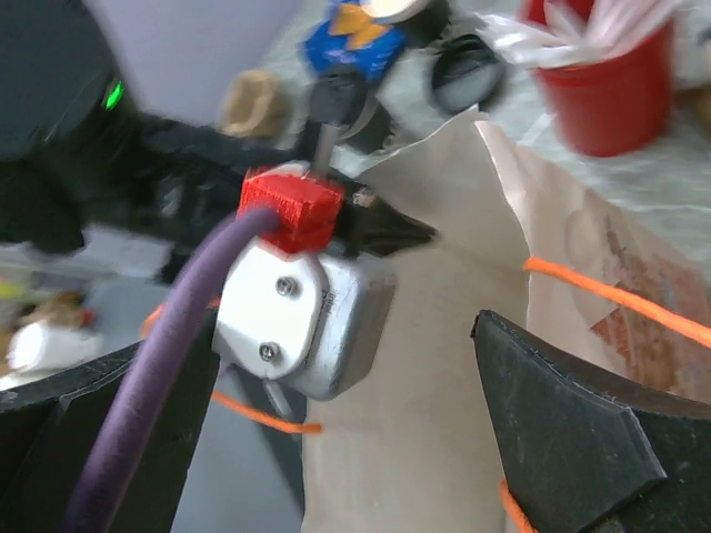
What depth does the camera see the spot at (96,321) at in centimeters? Reply in plain English. Approximately 92.6 centimetres.
For this image, determine the depth of the spot at (387,70). I need it in centimeters. Reply in plain English. 60.3 centimetres.
Need depth of the spot at (687,173) from the camera. I need it in centimeters. Reply in plain English. Roughly 38.5 centimetres from the viewpoint.
Tell me the distance between the spot at (387,70) and the spot at (332,260). I need it in centimeters. Reply in plain English. About 56.0 centimetres.
Of the spot at (434,99) and the spot at (188,452), which one is farther from the camera? Reply in plain English. The spot at (434,99) sits farther back.
Is the gap between the camera and the spot at (332,260) smaller than 7 centimetres? Answer yes or no. No
